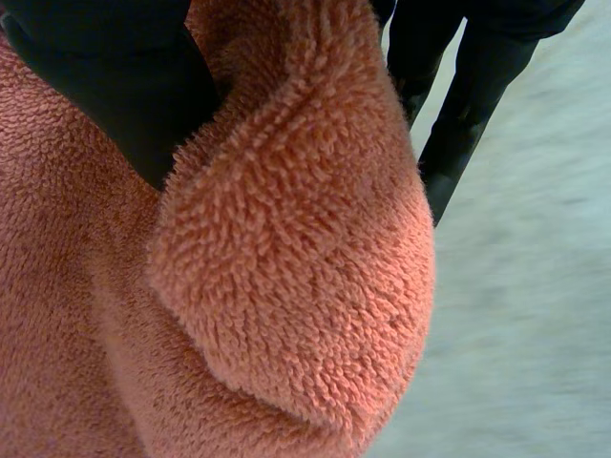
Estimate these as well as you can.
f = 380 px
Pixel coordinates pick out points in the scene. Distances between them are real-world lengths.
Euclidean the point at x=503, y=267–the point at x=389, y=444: 282mm
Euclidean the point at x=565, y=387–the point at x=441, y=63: 519mm
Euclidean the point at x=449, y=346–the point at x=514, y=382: 85mm
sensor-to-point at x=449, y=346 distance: 502mm
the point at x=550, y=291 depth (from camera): 494mm
